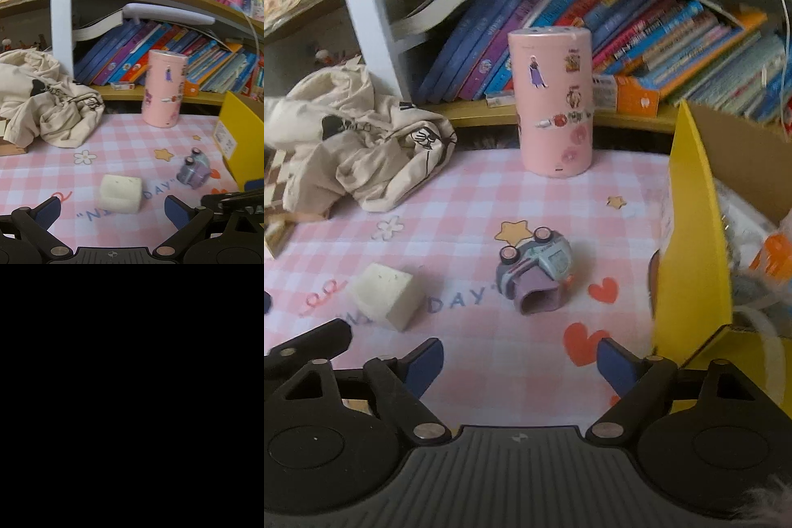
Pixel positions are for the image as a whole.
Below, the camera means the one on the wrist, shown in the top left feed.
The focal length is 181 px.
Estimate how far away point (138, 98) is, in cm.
43.5
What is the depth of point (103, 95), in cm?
42.2
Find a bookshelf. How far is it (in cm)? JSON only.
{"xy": [121, 92], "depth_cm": 43.8}
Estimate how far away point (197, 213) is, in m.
0.093
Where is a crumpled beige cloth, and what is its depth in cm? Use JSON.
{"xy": [40, 101], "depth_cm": 28.8}
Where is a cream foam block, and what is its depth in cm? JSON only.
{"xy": [120, 197], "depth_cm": 21.6}
